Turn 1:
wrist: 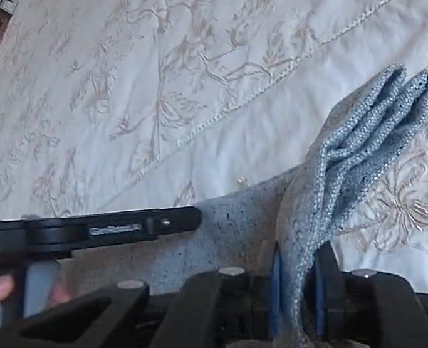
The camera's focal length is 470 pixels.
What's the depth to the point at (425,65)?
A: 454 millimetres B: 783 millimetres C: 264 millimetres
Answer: C
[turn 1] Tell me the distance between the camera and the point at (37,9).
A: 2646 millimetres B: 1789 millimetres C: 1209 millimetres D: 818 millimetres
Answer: C
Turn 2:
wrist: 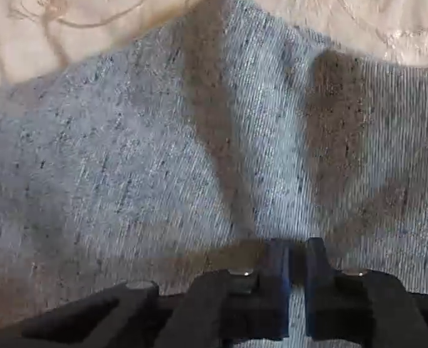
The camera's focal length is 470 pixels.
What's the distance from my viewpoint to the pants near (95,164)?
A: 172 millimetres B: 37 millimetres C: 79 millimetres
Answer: A
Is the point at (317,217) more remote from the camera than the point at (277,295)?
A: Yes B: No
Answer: A
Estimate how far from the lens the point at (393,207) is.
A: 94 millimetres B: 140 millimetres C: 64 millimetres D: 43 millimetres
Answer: B
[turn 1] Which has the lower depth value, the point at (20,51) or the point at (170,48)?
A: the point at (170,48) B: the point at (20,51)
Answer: A
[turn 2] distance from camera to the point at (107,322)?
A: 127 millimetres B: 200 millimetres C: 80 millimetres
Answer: C
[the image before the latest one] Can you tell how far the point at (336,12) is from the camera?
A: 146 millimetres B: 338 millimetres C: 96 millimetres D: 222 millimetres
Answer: B
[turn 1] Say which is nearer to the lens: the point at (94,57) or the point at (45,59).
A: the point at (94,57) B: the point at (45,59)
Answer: A
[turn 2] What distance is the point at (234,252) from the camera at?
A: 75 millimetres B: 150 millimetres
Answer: B
